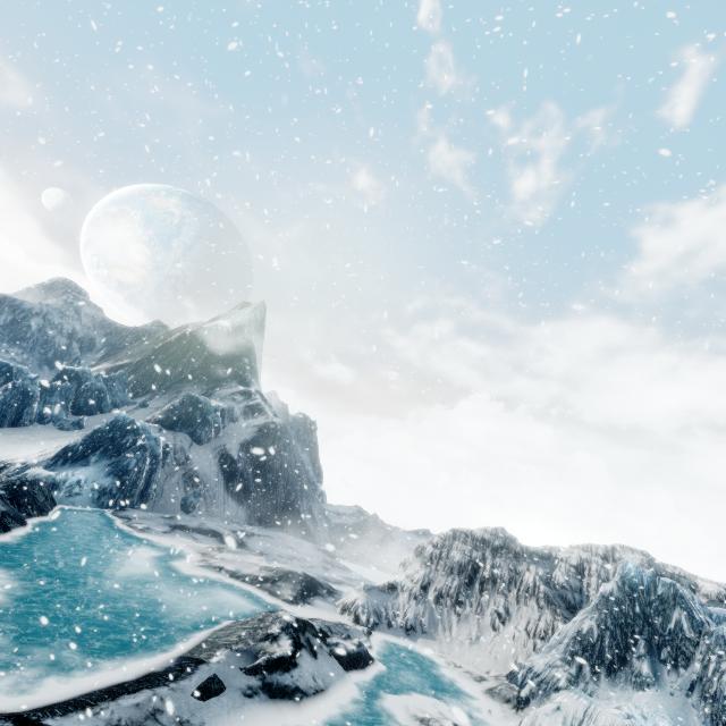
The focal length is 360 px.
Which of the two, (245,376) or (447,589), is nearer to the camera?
(447,589)

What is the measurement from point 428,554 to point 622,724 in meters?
10.5

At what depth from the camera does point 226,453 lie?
115ft

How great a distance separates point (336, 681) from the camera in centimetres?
952

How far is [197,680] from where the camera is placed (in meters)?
7.56

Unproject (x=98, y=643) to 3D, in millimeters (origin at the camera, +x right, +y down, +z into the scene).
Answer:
(-6356, 6737, 8711)

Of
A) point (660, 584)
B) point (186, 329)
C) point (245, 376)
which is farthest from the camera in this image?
point (186, 329)

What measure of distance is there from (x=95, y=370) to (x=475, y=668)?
50535mm

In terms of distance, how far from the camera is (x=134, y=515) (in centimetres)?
2239

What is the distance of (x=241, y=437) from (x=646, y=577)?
33815mm

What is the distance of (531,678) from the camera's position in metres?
11.8

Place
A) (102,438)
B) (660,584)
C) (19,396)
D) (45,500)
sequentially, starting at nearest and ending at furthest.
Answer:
(660,584) < (45,500) < (102,438) < (19,396)

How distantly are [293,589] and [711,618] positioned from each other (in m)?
16.2

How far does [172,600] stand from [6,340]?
252 ft

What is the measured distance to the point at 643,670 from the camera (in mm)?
11617

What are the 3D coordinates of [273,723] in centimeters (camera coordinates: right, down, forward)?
(-181, 731, 736)

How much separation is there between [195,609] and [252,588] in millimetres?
3625

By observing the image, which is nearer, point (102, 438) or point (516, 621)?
point (516, 621)

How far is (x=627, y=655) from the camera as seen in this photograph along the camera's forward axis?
12.3 meters

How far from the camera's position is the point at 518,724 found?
383 inches

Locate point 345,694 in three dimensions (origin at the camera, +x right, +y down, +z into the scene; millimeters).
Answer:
(-449, 8477, 9273)

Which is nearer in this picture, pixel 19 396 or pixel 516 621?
pixel 516 621

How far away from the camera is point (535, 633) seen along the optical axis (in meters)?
14.9
